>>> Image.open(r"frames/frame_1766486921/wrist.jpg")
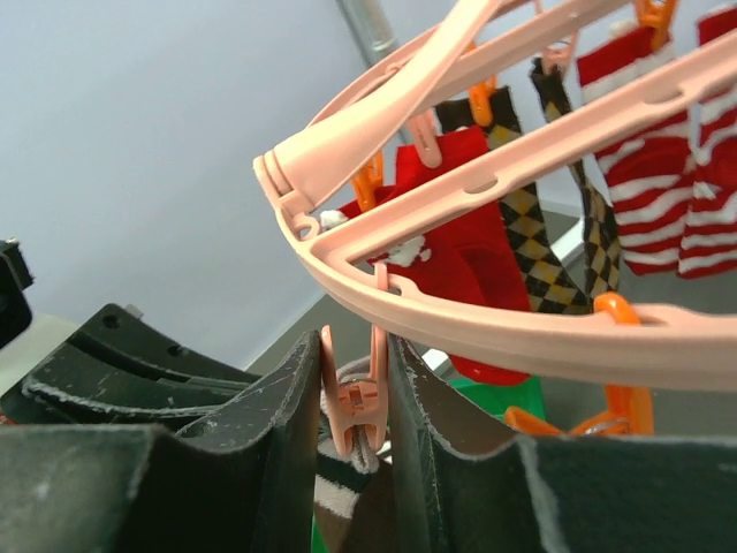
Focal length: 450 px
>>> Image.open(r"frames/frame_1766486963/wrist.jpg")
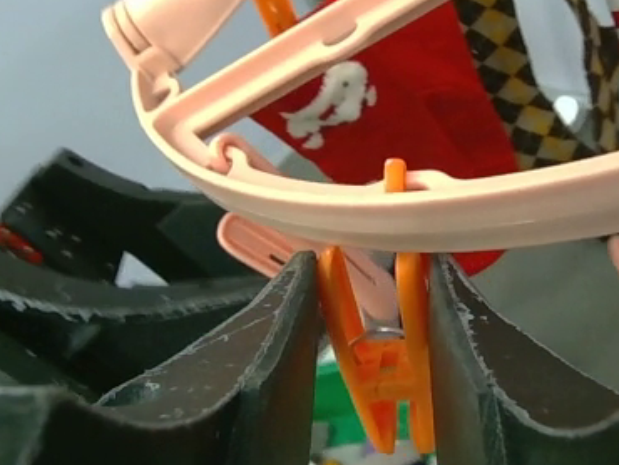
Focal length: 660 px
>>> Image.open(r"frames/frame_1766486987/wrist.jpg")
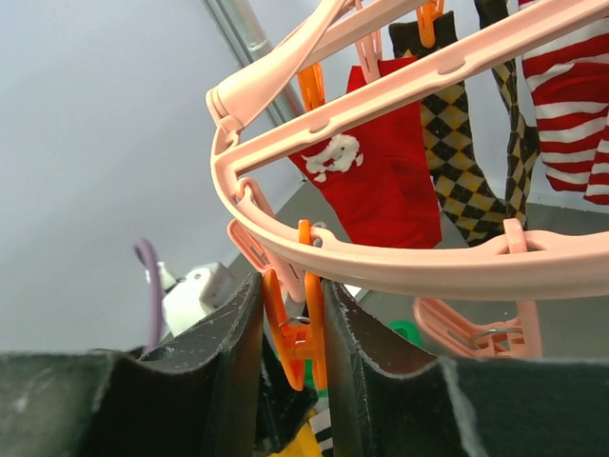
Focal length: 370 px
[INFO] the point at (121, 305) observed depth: 72 centimetres
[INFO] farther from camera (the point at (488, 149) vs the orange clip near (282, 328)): the point at (488, 149)
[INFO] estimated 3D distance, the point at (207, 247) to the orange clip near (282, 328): 70 centimetres
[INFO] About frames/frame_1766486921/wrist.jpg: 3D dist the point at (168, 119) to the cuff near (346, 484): 64 centimetres
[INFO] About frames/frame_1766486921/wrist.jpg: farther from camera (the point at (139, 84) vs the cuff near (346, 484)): the point at (139, 84)
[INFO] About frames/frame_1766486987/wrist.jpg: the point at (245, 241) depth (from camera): 19 centimetres
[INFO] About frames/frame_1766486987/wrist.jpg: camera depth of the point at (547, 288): 10 centimetres
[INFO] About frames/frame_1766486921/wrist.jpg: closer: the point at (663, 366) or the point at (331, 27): the point at (663, 366)
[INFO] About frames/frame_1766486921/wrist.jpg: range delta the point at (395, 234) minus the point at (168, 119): -51 centimetres
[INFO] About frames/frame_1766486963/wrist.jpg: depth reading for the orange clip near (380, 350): 15 centimetres
